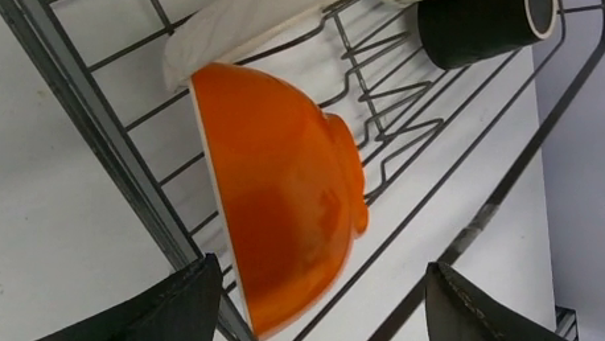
**Pushing it toward the image centre, which direction does the dark cup go: left or right?**
Left.

**If the dark cup were knocked straight sideways toward the closer of the photo's left and right edges, which edge would it head for, right or left?**
Right.

